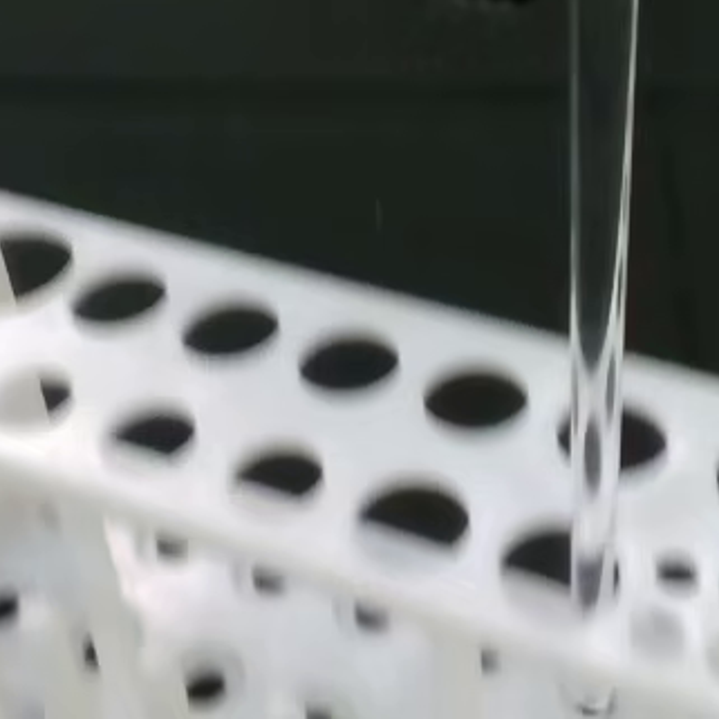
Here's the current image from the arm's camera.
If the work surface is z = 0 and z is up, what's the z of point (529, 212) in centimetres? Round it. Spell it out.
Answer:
Zero centimetres
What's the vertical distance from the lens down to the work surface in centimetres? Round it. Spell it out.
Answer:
Thirty centimetres
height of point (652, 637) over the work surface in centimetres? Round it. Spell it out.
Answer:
Nine centimetres
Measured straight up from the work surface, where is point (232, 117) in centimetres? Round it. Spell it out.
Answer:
Zero centimetres
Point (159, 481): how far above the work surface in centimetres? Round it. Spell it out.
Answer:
Nine centimetres
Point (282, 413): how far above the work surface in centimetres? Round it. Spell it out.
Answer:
Nine centimetres
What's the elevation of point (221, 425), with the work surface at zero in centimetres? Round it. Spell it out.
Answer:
Nine centimetres
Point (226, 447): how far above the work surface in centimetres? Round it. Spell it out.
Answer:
Nine centimetres
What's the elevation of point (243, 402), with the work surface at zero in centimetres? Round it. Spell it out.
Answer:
Nine centimetres
